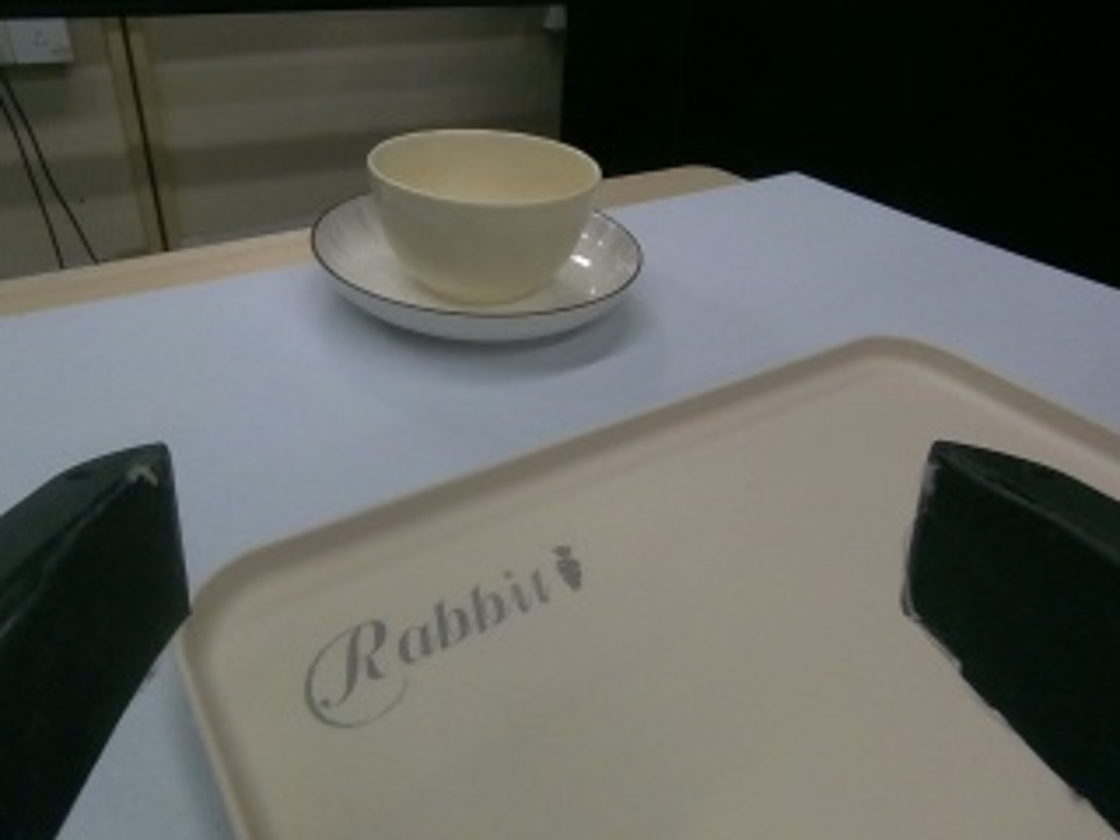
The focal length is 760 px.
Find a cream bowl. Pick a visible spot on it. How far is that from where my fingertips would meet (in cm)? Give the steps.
Where the fingertips would meet: pixel (530, 471), depth ≈ 11.4 cm
Cream bowl: pixel (477, 229), depth ≈ 35.3 cm
Ahead = object depth − fingertip depth = 35.3 − 11.4 = 23.9 cm
Right of the fingertips ≈ -0.4 cm
Down from the fingertips ≈ -9.6 cm
Distance = √(ahead² + right² + down²) = √(23.9² + (-0.4)² + (-9.6)²) = 25.8 cm
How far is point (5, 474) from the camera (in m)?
0.292
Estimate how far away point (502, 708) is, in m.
0.216
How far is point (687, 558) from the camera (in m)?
0.268
